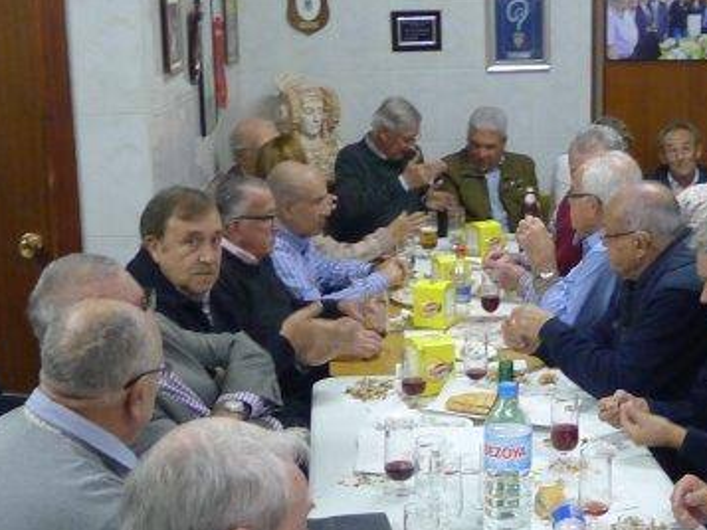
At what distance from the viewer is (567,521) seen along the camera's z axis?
9.48 ft

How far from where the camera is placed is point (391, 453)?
140 inches

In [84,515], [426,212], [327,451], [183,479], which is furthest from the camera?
[426,212]

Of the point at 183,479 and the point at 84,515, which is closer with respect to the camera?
the point at 183,479

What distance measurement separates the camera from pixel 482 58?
866cm

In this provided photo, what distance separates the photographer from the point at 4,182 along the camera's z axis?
17.8ft

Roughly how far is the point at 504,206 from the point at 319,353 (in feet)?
12.1

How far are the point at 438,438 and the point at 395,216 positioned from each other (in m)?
3.91

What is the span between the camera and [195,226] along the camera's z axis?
168 inches

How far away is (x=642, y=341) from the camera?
155 inches

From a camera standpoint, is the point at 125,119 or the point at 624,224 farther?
the point at 125,119

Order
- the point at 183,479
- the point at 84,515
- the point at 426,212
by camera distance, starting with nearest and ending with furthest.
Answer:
the point at 183,479, the point at 84,515, the point at 426,212

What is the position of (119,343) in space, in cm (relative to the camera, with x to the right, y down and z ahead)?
(-45, 15, 268)

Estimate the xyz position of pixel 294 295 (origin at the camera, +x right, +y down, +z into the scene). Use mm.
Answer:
(-219, 118, 5180)

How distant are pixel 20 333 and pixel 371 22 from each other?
387 cm

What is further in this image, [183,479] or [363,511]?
[363,511]

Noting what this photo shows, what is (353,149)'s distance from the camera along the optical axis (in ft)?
25.1

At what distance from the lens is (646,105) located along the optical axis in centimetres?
848

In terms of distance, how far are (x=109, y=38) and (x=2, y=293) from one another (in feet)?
3.59

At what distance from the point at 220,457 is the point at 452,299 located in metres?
3.18

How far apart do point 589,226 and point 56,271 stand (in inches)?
96.2

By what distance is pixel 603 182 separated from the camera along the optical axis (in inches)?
199

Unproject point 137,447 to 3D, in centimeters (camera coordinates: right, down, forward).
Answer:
(-51, 44, 327)
